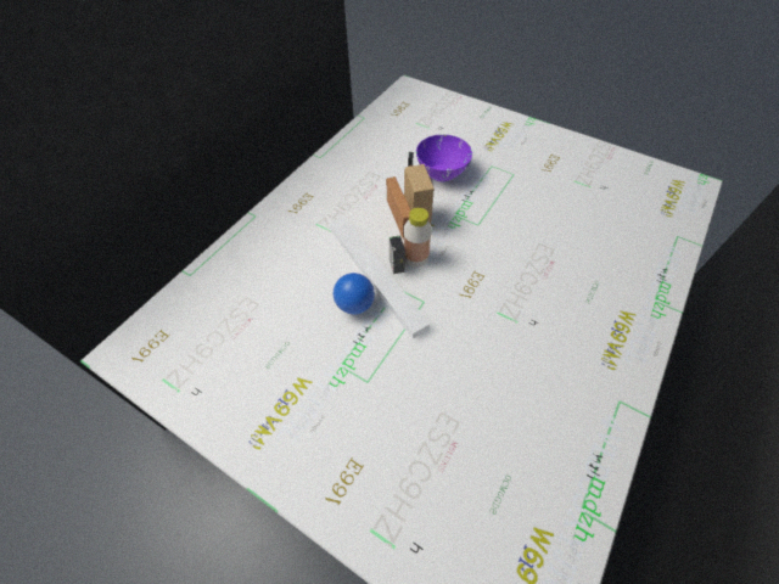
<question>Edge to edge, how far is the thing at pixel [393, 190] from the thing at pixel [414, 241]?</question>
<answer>2 cm.</answer>
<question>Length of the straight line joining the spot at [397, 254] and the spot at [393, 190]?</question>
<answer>15 cm.</answer>
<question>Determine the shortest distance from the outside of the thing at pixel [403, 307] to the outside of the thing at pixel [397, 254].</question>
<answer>1 cm.</answer>
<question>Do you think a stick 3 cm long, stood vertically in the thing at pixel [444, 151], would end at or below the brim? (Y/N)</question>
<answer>Y.</answer>
